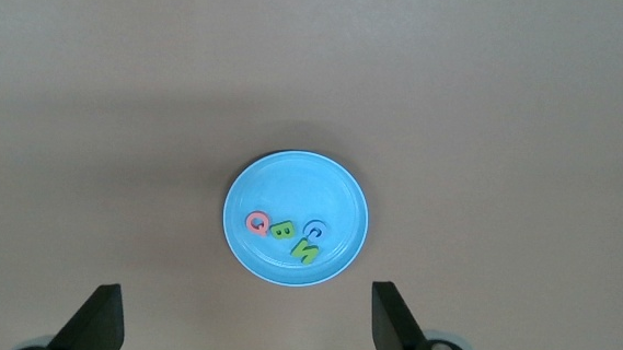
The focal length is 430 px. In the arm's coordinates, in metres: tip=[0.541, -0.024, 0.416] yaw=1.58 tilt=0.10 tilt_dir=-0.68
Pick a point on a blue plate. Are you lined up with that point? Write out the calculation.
Blue plate: pixel (284, 185)
Going straight down, the gripper lands at: (283, 121)
Gap right in the image ≈ 0.001 m
Gap up in the image ≈ -0.090 m
Image right, in the arm's axes = (cos(yaw), sin(yaw)) = (cos(1.58), sin(1.58)) = (-0.009, 1.000)
Image up, in the arm's axes = (-sin(yaw), cos(yaw)) = (-1.000, -0.009)
Move = gap right · image right + gap up · image up = 0.001 · (-0.009, 1.000) + (-0.090) · (-1.000, -0.009) = (0.090, 0.002) m
Target = tip + move = (0.541, -0.024) + (0.090, 0.002) = (0.631, -0.022) m
Distance to move = √(0.090² + 0.002²) = 0.090 m
Lined up (within 0.02 m)? 0.090 ≥ 0.02, so no
